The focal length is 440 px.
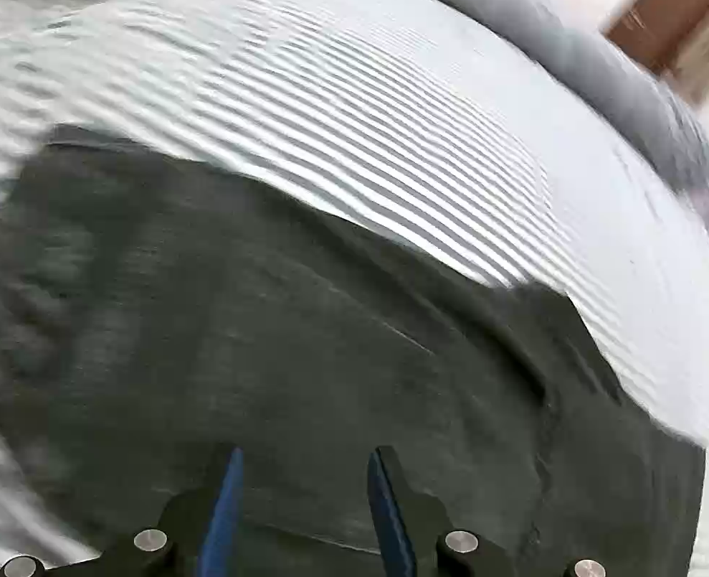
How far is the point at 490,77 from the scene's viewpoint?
0.585 meters

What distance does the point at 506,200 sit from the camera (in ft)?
1.251

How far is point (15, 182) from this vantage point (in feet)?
0.580

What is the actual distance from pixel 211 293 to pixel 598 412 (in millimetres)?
290

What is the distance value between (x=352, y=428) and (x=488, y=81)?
0.560 meters

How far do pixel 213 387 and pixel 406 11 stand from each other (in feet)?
2.228

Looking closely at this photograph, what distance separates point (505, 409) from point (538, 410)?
1.32 inches

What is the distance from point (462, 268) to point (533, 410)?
0.105 metres

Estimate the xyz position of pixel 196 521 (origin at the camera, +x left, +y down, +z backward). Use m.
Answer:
(0.031, 0.046, -0.074)

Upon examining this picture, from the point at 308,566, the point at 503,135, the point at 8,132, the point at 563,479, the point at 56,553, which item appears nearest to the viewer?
the point at 56,553

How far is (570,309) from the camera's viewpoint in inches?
12.79

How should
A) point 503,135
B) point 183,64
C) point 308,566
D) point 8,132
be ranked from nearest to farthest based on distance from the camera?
point 308,566 < point 8,132 < point 183,64 < point 503,135

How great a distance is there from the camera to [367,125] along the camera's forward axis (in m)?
0.341

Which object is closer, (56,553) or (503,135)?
(56,553)

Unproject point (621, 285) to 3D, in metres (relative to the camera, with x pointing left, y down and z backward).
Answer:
(-0.300, -0.012, -0.428)

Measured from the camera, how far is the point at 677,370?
0.414 m

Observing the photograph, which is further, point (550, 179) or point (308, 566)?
point (550, 179)

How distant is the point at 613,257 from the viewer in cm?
45.1

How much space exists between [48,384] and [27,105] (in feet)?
0.633

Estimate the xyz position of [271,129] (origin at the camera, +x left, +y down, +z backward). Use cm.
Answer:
(5.4, -10.9, -28.4)

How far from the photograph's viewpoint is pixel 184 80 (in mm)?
277

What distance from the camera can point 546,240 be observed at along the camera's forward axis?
0.382 metres

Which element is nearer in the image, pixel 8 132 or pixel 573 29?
pixel 8 132
